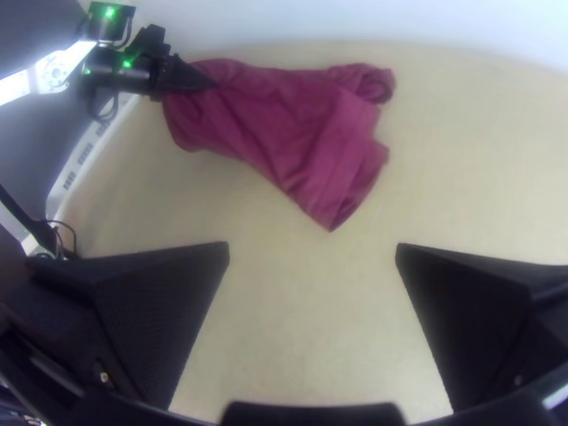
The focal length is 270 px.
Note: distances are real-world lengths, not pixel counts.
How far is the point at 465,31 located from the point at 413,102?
0.28 meters

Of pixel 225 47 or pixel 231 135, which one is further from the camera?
pixel 225 47

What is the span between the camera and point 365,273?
0.26 metres

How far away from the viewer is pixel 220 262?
0.10 m

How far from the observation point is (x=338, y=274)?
27.3cm

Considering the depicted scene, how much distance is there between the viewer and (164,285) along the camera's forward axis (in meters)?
0.07

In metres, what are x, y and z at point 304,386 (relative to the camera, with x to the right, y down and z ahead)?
(0.015, 0.176, 0.233)

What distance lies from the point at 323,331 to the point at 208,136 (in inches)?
10.74

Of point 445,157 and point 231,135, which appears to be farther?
point 231,135

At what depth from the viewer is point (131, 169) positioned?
0.53 meters

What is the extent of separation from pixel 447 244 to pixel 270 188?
0.23 metres

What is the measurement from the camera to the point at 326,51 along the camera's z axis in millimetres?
466

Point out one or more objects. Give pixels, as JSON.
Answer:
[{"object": "t-shirt", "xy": [282, 118]}]

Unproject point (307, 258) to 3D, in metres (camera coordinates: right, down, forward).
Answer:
(0.025, 0.050, 0.295)

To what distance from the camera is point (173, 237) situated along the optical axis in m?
0.39

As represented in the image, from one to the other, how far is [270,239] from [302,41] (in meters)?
0.57

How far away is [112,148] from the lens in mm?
638

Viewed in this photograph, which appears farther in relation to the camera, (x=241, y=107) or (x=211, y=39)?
(x=211, y=39)
